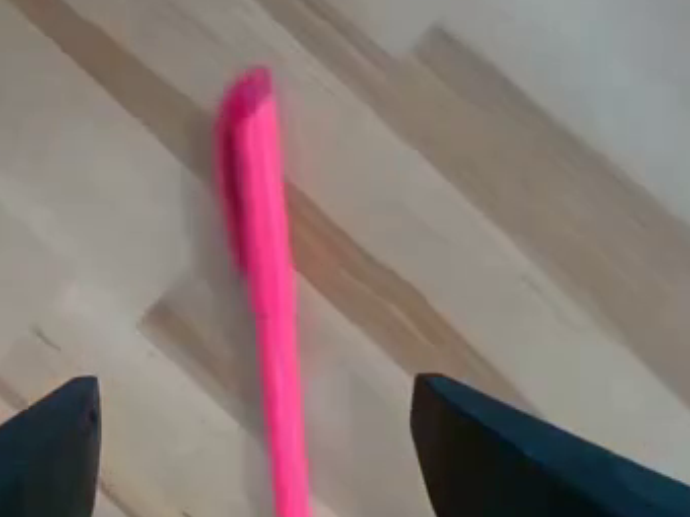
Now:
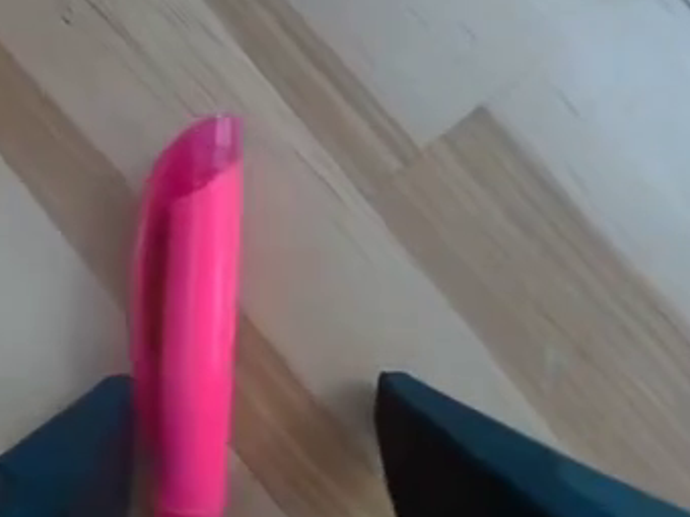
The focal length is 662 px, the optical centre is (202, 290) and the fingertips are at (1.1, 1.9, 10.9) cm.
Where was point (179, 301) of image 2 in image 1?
[250, 187]
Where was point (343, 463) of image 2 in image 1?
[370, 274]
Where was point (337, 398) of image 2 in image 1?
[361, 234]
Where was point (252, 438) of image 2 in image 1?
[311, 265]
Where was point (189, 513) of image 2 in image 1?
[275, 314]
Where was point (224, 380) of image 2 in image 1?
[282, 233]
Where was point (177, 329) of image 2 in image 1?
[252, 204]
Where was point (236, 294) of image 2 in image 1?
[283, 178]
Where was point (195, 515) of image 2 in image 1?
[281, 311]
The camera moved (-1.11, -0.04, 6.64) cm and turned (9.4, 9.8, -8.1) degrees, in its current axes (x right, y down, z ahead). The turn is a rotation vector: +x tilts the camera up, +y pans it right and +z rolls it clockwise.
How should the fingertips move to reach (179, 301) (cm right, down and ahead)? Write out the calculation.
Same point in image 1: (250, 187)
Lens distortion: small
With the camera's turn undone = (250, 187) rotated by (-9.4, -9.8, 8.1) degrees = (143, 296)
Disparity in x = 143 − 179 = -36 px
Pixels from centre = 143 − 202 = -59 px
Depth = (focal length × move right − pixels from centre × move ahead) ÷ disparity = (662 × (-1.11) − (-59) × 6.64) ÷ (-36) = (-734.82 − (-391.76)) ÷ (-36) = -343.06 ÷ (-36) = 9.5 cm
Right of the camera = (x − centre x) × depth ÷ focal length = (179 − 202) × 9.5 ÷ 662 = -0.3 cm
Down from the camera = (y − centre y) × depth ÷ focal length = (301 − 290) × 9.5 ÷ 662 = 0.2 cm
From the fingertips = (right, down, depth) − fingertips = (-0.3, 0.2, 9.5) − (1.1, 1.9, 10.9) = (-1.4, -1.7, -1.4) cm
Is that point where the fingertips would close? no
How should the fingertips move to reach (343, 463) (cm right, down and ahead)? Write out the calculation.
Same point in image 1: (370, 274)
Lens distortion: small
With the camera's turn undone = (370, 274) rotated by (-9.4, -9.8, 8.1) degrees = (248, 398)
Disparity in x = 248 − 343 = -95 px
Pixels from centre = 248 − 202 = 46 px
Depth = (focal length × move right − pixels from centre × move ahead) ÷ disparity = (662 × (-1.11) − 46 × 6.64) ÷ (-95) = (-734.82 − 305.44) ÷ (-95) = -1040.26 ÷ (-95) = 11.0 cm
Right of the camera = (x − centre x) × depth ÷ focal length = (343 − 202) × 11.0 ÷ 662 = 2.3 cm
Down from the camera = (y − centre y) × depth ÷ focal length = (463 − 290) × 11.0 ÷ 662 = 2.9 cm
From the fingertips = (right, down, depth) − fingertips = (2.3, 2.9, 11.0) − (1.1, 1.9, 10.9) = (1.2, 1.0, 0.1) cm
Is that point where the fingertips would close? yes
